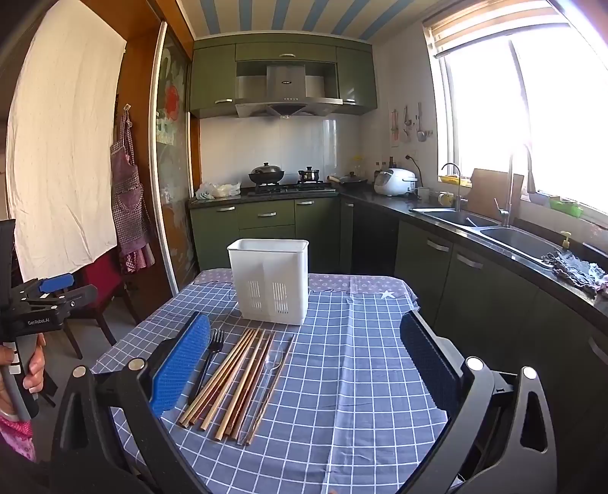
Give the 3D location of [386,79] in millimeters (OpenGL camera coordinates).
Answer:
(811, 1634, -1689)

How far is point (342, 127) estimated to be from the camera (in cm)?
227.0

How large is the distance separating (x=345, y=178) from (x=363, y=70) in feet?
3.869

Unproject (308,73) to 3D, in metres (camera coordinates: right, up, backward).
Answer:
(0.068, 1.854, -1.933)

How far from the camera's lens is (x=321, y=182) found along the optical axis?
2152mm

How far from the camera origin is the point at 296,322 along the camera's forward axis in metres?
0.443

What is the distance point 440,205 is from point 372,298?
1091mm

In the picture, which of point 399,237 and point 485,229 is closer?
point 485,229

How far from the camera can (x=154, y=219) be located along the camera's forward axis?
1210 millimetres

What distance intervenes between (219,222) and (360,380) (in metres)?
1.767

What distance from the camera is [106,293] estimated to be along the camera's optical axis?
1.070m

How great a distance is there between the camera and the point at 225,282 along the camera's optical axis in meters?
0.628

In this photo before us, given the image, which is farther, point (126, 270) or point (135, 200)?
point (126, 270)

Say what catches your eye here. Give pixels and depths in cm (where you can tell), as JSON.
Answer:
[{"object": "clear plastic spoon", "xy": [268, 370]}, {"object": "white caddy", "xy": [272, 281], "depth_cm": 41.5}, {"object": "sink", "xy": [494, 231], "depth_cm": 76.5}, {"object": "checked tablecloth", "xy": [361, 361], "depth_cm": 34.3}, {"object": "wok", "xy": [267, 174], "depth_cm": 193.5}, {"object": "rice cooker", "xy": [395, 182], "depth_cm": 157.4}]

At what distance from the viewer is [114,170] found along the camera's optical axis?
1.010m

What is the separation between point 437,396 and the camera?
6.5cm

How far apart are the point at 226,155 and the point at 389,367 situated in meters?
2.325

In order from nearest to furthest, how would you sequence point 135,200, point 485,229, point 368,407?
point 368,407, point 485,229, point 135,200
